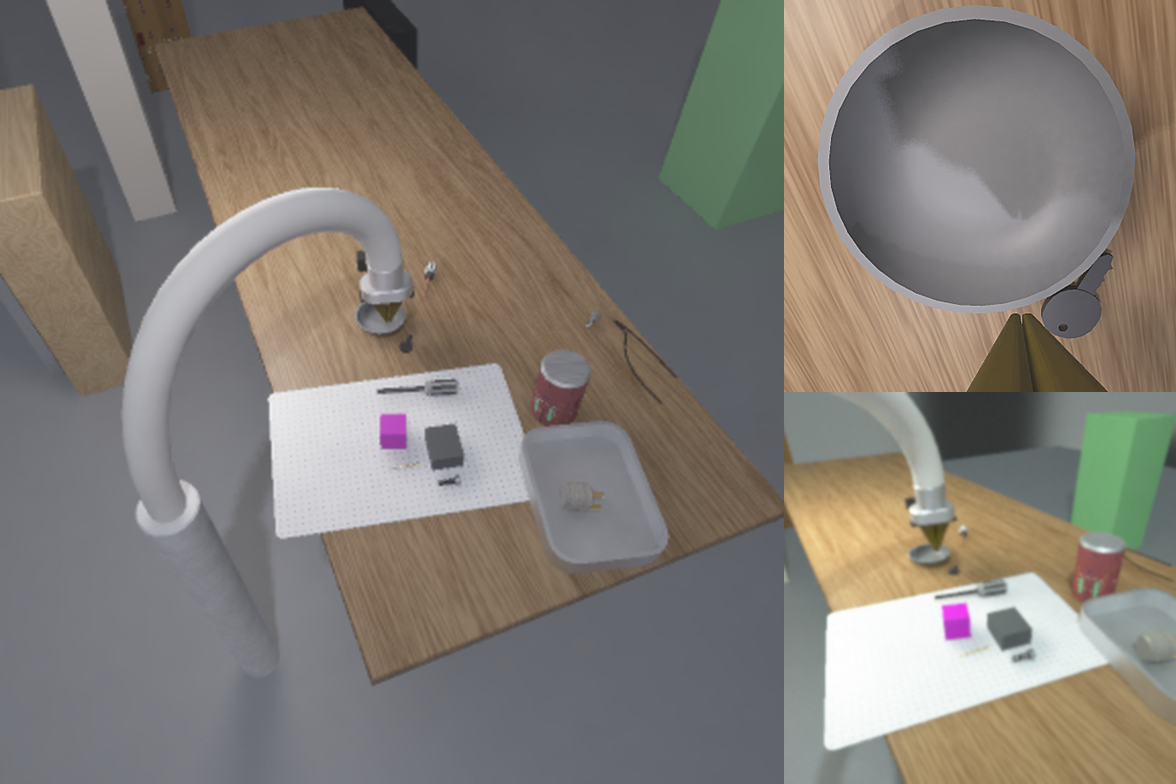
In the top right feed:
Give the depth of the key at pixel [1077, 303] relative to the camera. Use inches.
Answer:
5.1 in from the camera.
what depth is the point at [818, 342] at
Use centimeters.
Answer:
It's about 13.7 cm away.
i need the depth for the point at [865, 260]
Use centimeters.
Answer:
It's 9.8 cm away.
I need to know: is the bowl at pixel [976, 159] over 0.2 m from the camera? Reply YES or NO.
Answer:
NO
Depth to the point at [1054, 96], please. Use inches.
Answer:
It's 3.8 in away.
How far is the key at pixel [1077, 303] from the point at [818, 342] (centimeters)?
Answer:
My estimate is 11.1 cm.
